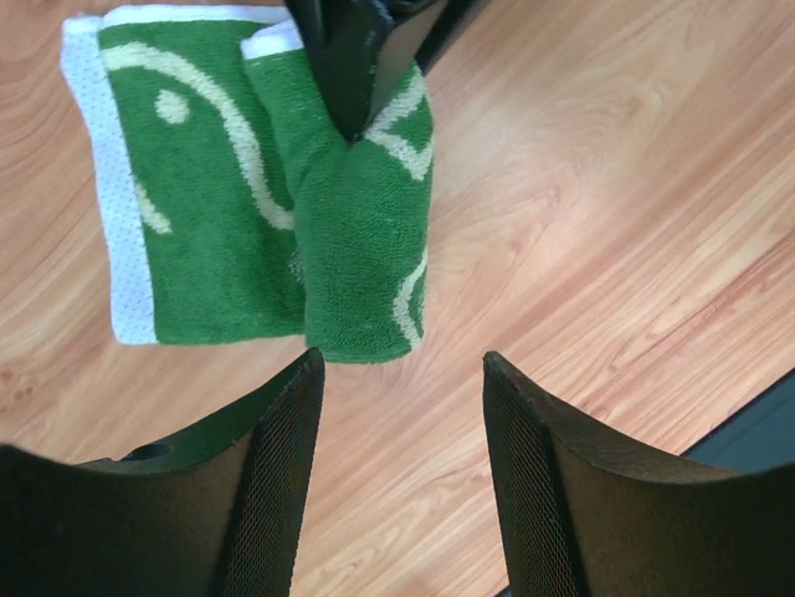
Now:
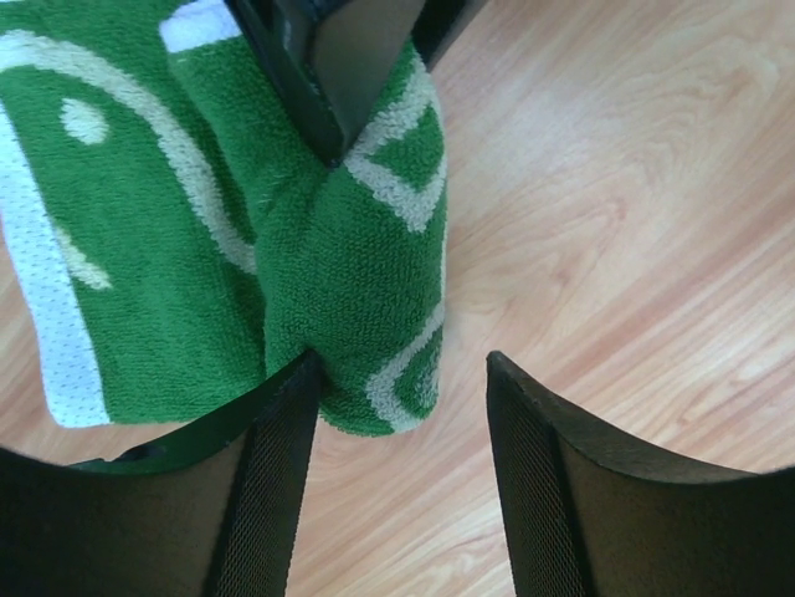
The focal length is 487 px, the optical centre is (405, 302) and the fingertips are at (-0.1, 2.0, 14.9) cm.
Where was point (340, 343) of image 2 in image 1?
[369, 266]
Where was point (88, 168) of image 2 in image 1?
[168, 141]
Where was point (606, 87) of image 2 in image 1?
[544, 105]
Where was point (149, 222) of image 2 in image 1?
[208, 181]
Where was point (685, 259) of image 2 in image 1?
[607, 233]
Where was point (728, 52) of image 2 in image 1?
[626, 85]
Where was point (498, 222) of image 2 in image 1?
[468, 200]
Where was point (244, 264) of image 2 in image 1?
[272, 219]
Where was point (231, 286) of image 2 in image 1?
[261, 234]
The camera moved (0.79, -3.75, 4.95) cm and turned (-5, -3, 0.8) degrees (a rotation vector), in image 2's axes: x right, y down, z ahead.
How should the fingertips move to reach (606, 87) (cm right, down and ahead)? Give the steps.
Match in image 1: (544, 105)
Lens distortion: small
With the camera's turn undone = (544, 105) rotated by (5, 3, -0.8) degrees = (575, 47)
Parallax in y = 47 − 87 = -40 px
Pixels from centre = 47 − 302 = -255 px
Depth = (focal length × move down − pixels from centre × move ahead) ÷ parallax = (487 × (-3.75) − (-255) × 4.95) ÷ (-40) = (-1826.25 − (-1262.25)) ÷ (-40) = -564 ÷ (-40) = 14.1 cm
Right of the camera = (x − centre x) × depth ÷ focal length = (606 − 405) × 14.1 ÷ 487 = 5.8 cm
Down from the camera = (y − centre y) × depth ÷ focal length = (87 − 302) × 14.1 ÷ 487 = -6.2 cm
Offset = (right, down, depth) − fingertips = (5.8, -6.2, 14.1) − (-0.1, 2.0, 14.9) = (5.9, -8.2, -0.8) cm
Would closing now pinch that exact spot? no
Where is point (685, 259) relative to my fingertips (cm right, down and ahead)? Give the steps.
Match in image 1: (607, 233)
Lens distortion: small
With the camera's turn undone = (607, 233) rotated by (5, 3, -0.8) degrees = (640, 184)
Parallax in y = 184 − 259 = -75 px
Pixels from centre = 184 − 302 = -118 px
Depth = (focal length × move down − pixels from centre × move ahead) ÷ parallax = (487 × (-3.75) − (-118) × 4.95) ÷ (-75) = (-1826.25 − (-584.1)) ÷ (-75) = -1242.15 ÷ (-75) = 16.6 cm
Right of the camera = (x − centre x) × depth ÷ focal length = (685 − 405) × 16.6 ÷ 487 = 9.5 cm
Down from the camera = (y − centre y) × depth ÷ focal length = (259 − 302) × 16.6 ÷ 487 = -1.5 cm
Offset = (right, down, depth) − fingertips = (9.5, -1.5, 16.6) − (-0.1, 2.0, 14.9) = (9.6, -3.5, 1.7) cm
Would closing now pinch that exact spot? no
